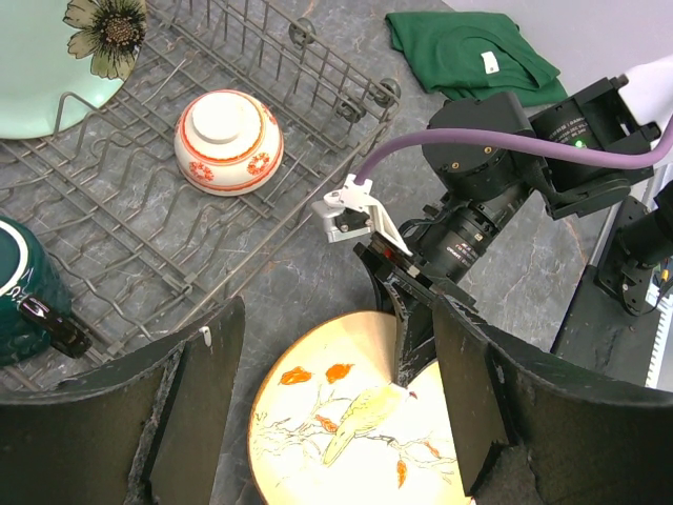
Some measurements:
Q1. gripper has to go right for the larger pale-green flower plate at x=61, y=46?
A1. No

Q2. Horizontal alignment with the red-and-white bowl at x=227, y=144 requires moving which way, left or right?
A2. Left

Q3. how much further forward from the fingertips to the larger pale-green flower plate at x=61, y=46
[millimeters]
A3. About 303 mm

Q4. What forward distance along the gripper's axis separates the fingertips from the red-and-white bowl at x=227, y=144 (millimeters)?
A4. About 249 mm

